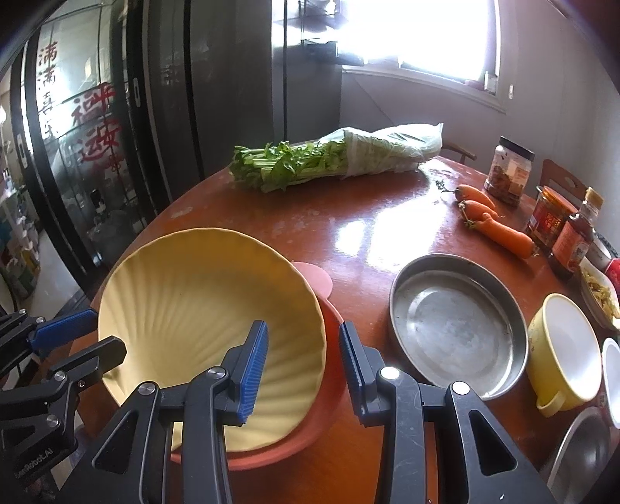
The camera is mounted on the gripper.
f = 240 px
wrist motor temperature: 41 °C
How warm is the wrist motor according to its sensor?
41 °C

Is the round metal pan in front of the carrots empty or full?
The round metal pan is empty.

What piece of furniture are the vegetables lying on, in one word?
table

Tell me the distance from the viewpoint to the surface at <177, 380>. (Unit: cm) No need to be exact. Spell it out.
Twelve centimetres.

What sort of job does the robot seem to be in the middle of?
handling dishes and kitchenware

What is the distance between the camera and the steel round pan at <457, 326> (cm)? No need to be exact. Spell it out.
Seventeen centimetres.

